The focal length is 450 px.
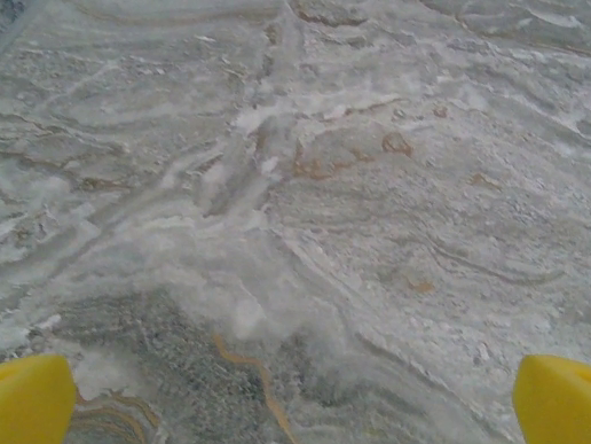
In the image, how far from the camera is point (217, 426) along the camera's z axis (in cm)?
14.4

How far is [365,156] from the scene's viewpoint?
8.31 inches

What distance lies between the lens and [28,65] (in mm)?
259

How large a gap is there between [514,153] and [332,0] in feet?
0.532

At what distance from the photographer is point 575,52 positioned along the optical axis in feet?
0.844

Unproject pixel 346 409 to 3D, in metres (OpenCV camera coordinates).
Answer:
(0.016, 0.060, 0.146)

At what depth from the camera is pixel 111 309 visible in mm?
168

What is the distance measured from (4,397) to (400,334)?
4.83 inches

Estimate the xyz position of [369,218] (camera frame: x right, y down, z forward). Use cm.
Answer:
(3.1, -0.1, 19.1)

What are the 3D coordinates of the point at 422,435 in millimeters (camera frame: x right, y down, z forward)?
(39, 66, 142)

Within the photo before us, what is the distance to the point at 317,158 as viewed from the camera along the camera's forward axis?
0.692 ft

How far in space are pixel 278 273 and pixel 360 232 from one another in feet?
0.125

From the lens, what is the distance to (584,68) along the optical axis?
248 millimetres

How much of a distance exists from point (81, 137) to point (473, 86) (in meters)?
0.206

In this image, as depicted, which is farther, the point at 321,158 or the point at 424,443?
the point at 321,158

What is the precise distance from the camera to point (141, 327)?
0.163 metres

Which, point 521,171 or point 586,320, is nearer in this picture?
point 586,320

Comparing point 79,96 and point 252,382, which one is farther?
point 79,96

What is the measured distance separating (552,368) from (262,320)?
0.101 meters

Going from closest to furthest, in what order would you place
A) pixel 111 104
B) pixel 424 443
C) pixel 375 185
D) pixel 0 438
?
pixel 0 438, pixel 424 443, pixel 375 185, pixel 111 104

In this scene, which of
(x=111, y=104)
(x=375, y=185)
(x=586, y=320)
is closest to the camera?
(x=586, y=320)

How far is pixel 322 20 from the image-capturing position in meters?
0.282
